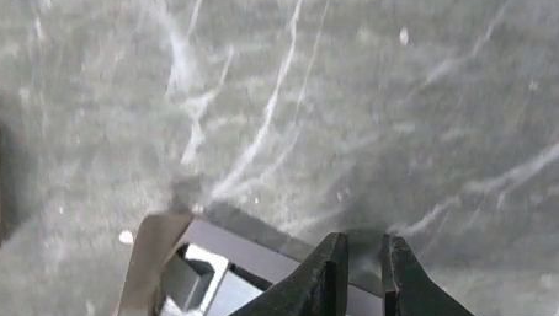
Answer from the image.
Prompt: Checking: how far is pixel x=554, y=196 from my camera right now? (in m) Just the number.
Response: 0.13

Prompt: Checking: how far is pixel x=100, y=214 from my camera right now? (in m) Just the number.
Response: 0.16

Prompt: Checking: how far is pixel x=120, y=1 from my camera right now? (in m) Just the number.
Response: 0.14

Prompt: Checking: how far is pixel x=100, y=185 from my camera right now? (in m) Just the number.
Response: 0.16

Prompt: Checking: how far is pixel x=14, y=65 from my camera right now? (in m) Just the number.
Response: 0.15

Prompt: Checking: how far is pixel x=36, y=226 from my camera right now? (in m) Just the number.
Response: 0.17

